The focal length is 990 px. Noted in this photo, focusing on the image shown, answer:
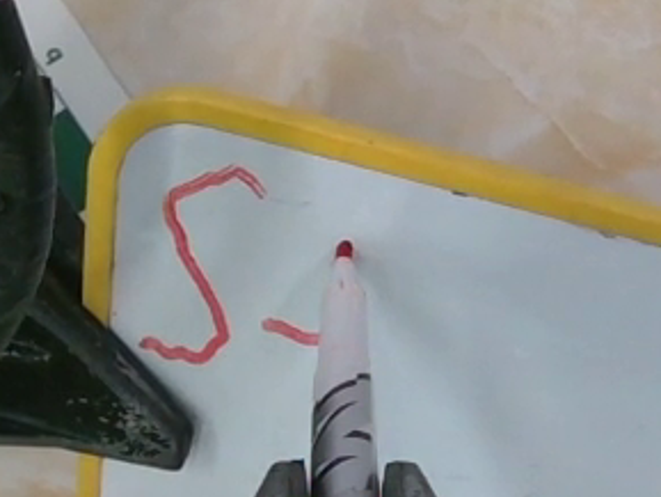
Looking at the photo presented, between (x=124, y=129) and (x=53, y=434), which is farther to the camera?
(x=53, y=434)

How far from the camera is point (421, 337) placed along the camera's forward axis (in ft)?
0.651

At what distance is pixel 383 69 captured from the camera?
375mm

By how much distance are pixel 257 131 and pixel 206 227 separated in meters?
0.023

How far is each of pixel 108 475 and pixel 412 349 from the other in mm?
83

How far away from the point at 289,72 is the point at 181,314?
0.614ft

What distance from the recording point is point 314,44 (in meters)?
0.378

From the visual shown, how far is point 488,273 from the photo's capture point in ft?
0.618

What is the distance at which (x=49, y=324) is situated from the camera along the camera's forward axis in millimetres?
197

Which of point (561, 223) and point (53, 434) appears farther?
point (53, 434)

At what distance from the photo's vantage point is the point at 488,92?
1.218ft

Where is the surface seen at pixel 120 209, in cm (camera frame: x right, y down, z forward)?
(-4.0, -0.7, 19.6)

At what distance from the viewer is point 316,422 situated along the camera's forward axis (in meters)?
0.148

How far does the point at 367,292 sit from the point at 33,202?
7.4 centimetres

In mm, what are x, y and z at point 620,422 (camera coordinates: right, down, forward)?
(60, 36, 200)

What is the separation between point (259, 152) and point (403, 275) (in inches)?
1.42

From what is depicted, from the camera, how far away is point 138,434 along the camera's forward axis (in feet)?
0.689

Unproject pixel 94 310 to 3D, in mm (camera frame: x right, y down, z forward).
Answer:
(-49, 13, 208)

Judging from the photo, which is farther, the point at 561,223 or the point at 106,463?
the point at 106,463

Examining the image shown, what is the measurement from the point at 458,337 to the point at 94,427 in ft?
0.260

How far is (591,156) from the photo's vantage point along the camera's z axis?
1.193ft
